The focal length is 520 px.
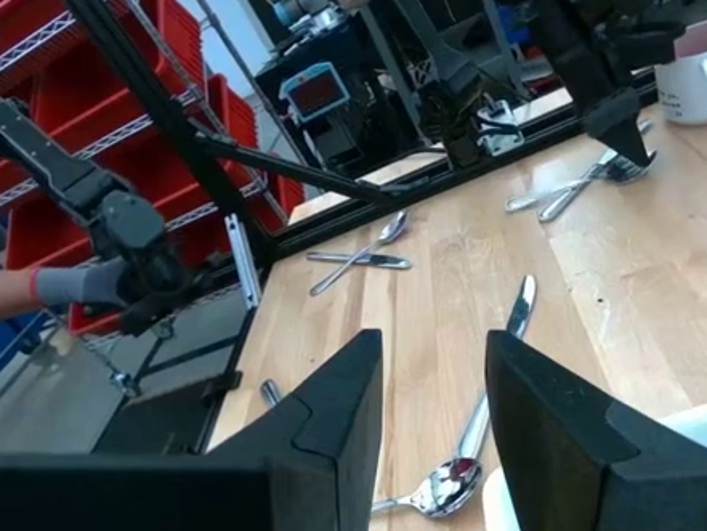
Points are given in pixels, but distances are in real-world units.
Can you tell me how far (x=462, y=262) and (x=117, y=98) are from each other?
151.8 cm

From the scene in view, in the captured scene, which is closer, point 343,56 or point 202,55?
point 202,55

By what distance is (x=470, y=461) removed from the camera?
39.1 cm

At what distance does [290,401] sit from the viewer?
0.071 metres

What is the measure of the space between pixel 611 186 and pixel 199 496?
63.5 cm

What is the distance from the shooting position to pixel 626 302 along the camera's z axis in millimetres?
442

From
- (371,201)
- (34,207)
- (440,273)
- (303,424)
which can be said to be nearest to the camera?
(303,424)

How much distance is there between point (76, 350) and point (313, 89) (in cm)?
241.0

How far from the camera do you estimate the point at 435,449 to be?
42.7 cm

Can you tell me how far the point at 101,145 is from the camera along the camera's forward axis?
1866mm

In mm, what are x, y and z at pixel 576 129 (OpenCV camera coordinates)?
(316, -193, 711)

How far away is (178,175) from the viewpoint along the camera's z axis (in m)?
1.990

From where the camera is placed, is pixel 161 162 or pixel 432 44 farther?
pixel 161 162

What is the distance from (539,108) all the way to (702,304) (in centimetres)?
50.9

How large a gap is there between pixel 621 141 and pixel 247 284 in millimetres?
547

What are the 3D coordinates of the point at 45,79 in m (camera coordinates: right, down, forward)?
(-1.060, -0.643, 1.842)

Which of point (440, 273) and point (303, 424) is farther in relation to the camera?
point (440, 273)

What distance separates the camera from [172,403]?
2436 millimetres

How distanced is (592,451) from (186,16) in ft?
7.062

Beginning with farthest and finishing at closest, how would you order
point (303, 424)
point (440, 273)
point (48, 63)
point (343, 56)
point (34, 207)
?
point (343, 56)
point (34, 207)
point (48, 63)
point (440, 273)
point (303, 424)

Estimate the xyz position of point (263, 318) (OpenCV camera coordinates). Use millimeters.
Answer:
(-127, 76, 755)

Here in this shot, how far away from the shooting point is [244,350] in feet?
2.329

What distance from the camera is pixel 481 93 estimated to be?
711 mm
